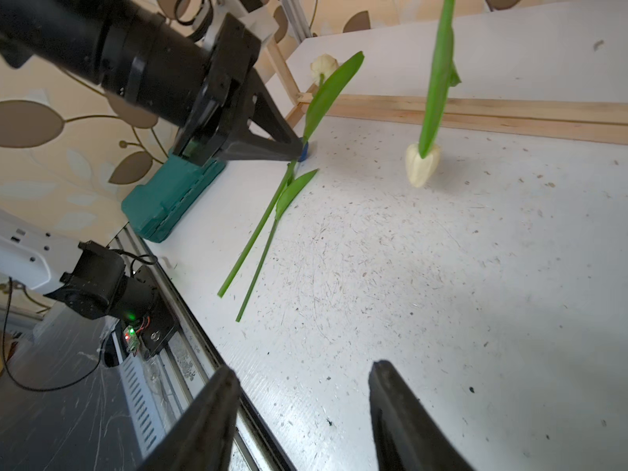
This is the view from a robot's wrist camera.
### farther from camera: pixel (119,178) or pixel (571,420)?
Pixel (119,178).

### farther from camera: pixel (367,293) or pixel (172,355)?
Pixel (172,355).

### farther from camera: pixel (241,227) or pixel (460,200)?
Pixel (241,227).

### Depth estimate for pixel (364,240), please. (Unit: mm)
352 mm.

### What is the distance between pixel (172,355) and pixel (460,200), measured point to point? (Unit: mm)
450 mm.

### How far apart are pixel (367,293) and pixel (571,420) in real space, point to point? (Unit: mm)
179 mm.

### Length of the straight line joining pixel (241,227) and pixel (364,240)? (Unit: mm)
234 mm.

